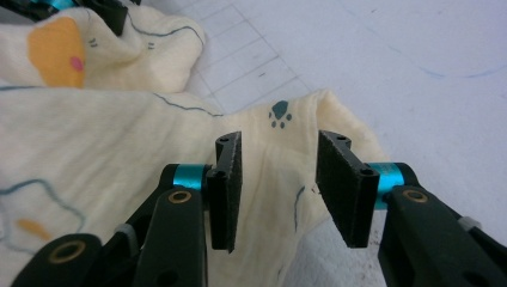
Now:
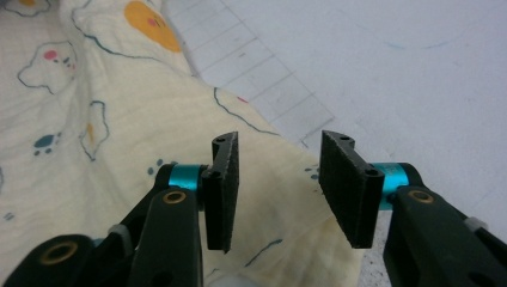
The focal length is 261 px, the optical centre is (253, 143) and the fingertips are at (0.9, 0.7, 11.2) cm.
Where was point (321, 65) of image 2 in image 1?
[349, 90]
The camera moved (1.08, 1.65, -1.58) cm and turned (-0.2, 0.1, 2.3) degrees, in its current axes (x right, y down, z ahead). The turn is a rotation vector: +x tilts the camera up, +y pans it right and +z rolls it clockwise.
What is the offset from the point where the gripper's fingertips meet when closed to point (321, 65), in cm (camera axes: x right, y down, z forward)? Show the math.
Same point in image 1: (349, 90)
Lens distortion: small
Corrected for the turn = (349, 90) rotated by (0.2, -0.1, -2.3) degrees = (346, 85)
Parallax in x = 346 - 321 = 25 px
Pixels from centre = 346 - 253 = 93 px
Depth = (focal length × move right - pixels from centre × move ahead) / parallax = (261 × 1.08 - 93 × (-1.58)) / 25 = (281.88 - (-146.94)) / 25 = 428.82 / 25 = 17.2 cm
Right of the camera = (x - centre x) × depth / focal length = (321 - 253) × 17.2 / 261 = 4.5 cm
Down from the camera = (y - centre y) × depth / focal length = (65 - 143) × 17.2 / 261 = -5.1 cm
Offset = (right, down, depth) - fingertips = (4.5, -5.1, 17.2) - (0.9, 0.7, 11.2) = (3.6, -5.8, 6.0) cm
Is that point where the fingertips would close? no
